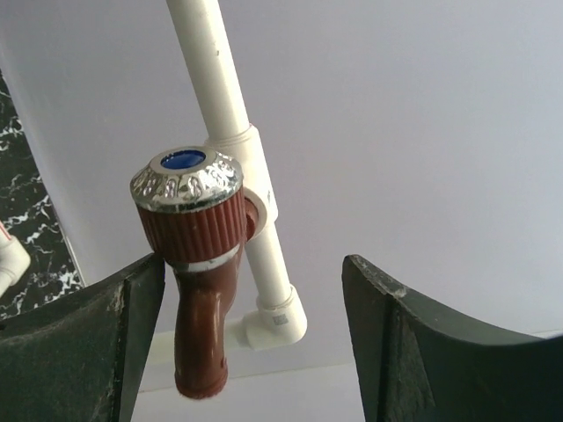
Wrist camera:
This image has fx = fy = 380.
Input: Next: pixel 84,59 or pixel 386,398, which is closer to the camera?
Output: pixel 386,398
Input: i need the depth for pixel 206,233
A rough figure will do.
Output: 121 mm
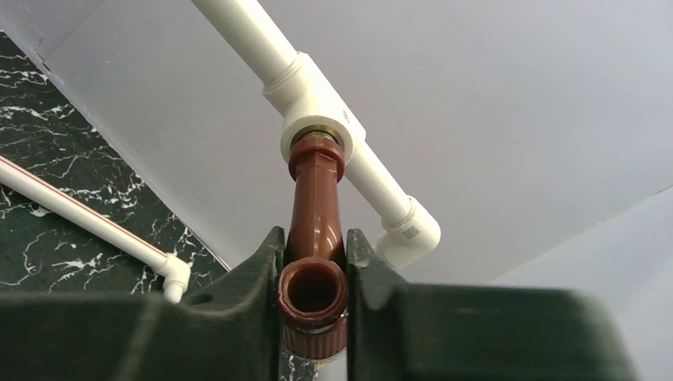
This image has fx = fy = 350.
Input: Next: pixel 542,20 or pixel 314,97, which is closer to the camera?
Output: pixel 314,97
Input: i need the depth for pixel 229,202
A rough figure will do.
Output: 641 mm
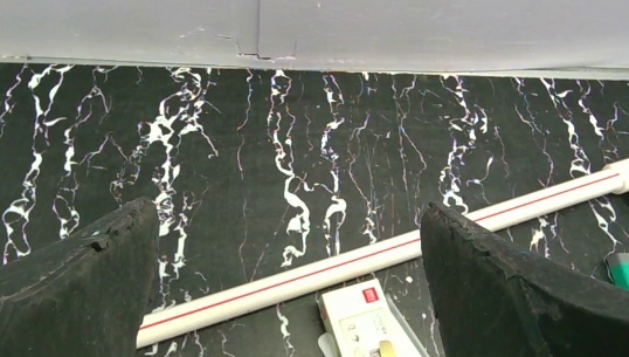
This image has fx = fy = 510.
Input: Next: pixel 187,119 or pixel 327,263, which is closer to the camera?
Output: pixel 327,263
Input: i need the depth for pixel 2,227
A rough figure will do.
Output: 481 mm
